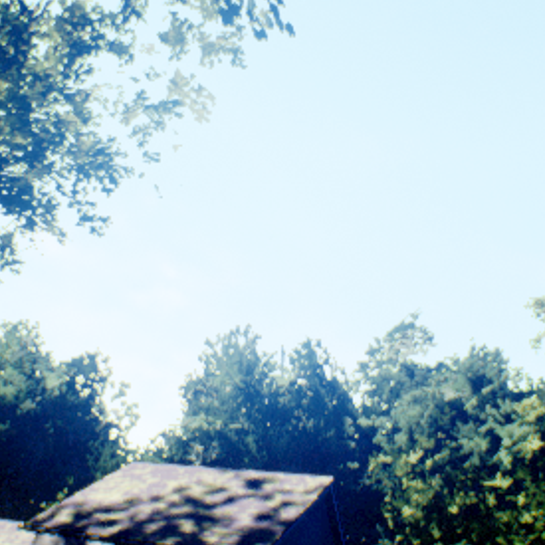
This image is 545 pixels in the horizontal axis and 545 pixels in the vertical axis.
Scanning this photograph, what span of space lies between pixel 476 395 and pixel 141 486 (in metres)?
40.3

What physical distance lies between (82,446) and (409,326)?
136 feet

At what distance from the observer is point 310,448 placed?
2579 inches

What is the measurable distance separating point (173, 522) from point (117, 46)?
18525mm

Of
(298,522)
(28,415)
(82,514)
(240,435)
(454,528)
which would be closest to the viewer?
(298,522)

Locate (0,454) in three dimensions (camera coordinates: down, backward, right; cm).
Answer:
(2139, -7924, -3259)

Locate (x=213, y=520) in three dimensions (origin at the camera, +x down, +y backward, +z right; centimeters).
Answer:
(962, -2640, -235)

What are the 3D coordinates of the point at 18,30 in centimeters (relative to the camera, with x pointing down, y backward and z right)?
(-515, -1292, -537)

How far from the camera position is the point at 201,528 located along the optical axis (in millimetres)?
25826

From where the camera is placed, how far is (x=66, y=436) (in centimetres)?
8170

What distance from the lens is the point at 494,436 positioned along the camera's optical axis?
66270mm

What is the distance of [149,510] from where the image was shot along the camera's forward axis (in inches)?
1107

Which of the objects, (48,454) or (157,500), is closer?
(157,500)

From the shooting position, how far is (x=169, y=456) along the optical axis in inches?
2490

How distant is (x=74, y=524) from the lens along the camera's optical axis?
2764cm

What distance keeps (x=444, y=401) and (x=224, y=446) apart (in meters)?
22.5

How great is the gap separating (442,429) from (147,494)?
42592 millimetres

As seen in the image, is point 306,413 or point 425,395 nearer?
point 425,395

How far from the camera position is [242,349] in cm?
6553

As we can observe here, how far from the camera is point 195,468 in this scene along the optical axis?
32385mm

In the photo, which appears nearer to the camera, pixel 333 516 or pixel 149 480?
pixel 333 516

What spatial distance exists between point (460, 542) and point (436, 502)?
148 inches

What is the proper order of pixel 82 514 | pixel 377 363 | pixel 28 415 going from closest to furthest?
1. pixel 82 514
2. pixel 377 363
3. pixel 28 415
